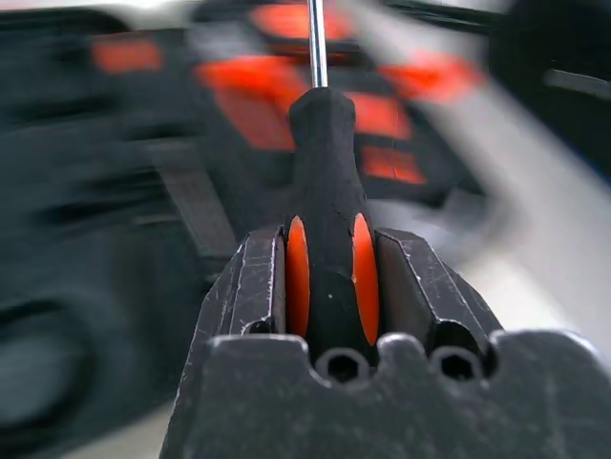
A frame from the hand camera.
From the camera, how far is point 326,166?
(A) 7.1 in (B) 3.9 in (C) 12.7 in
=> (B)
How far into the scene is point 106,197, counting from the camera?
(A) 4.3 in (B) 10.8 in (C) 6.9 in (D) 17.1 in
=> (C)
Point 467,292 and the screwdriver at 323,207: which one is nearer to the camera?
(A) the screwdriver at 323,207 (B) point 467,292
=> (B)
How far does the camera sit from point 49,24?
(A) 19.2 in (B) 9.0 in (C) 40.7 in
=> (B)
Point 456,312 nearer to the lens than point 364,64?
(A) No (B) Yes
=> (B)
What's the camera depth reading for point 287,229?
(A) 15.9 in (B) 32.1 in (C) 7.9 in (D) 3.9 in
=> (D)
Estimate the real-world distance between the screwdriver at 323,207 and point 287,229. (Unit: inches)
=> 0.5 in
